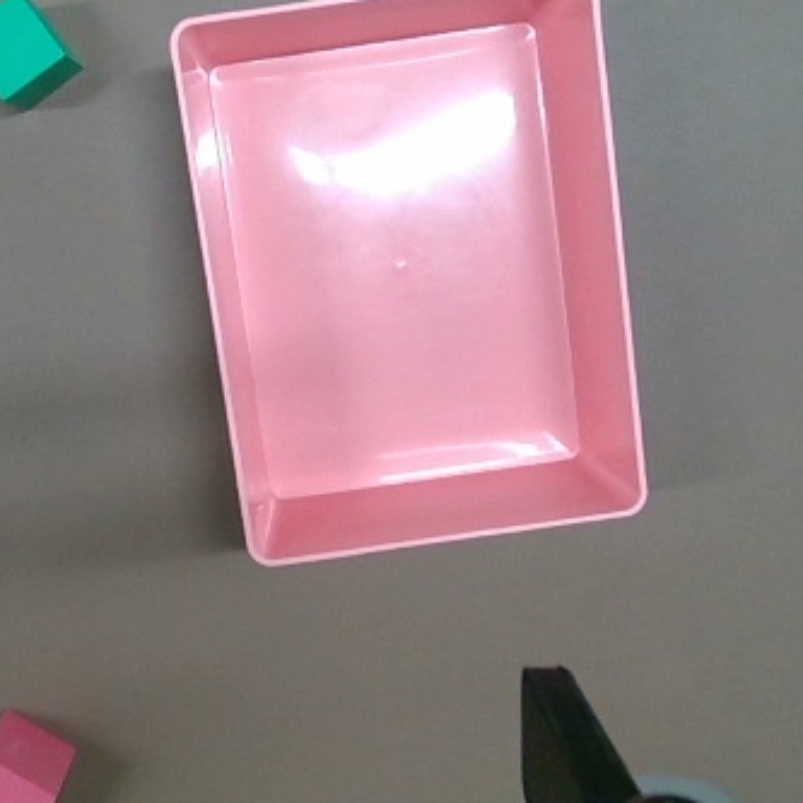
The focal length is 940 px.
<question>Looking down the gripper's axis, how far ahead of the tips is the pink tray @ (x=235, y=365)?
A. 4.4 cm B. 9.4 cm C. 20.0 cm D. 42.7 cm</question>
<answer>D</answer>
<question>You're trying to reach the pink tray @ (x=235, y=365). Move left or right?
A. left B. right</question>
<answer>A</answer>
